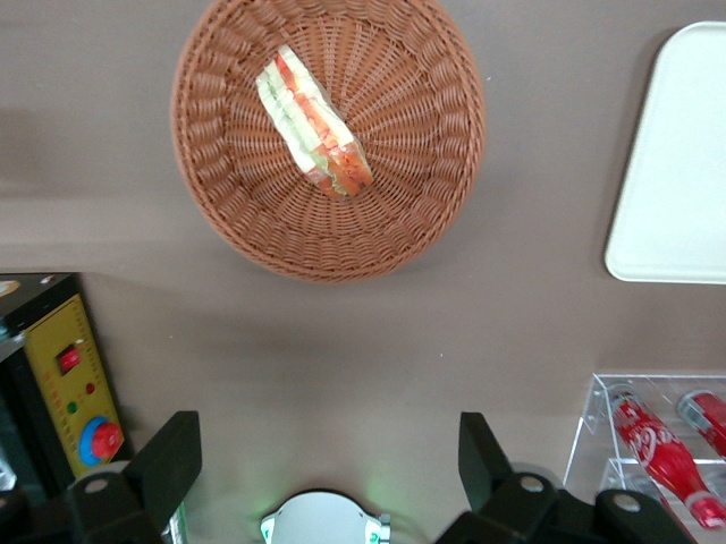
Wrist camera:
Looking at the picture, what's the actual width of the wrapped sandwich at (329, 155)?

4.8 cm

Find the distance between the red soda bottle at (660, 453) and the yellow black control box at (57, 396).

66.3 cm

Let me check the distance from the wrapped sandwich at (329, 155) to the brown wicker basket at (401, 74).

14.1 cm

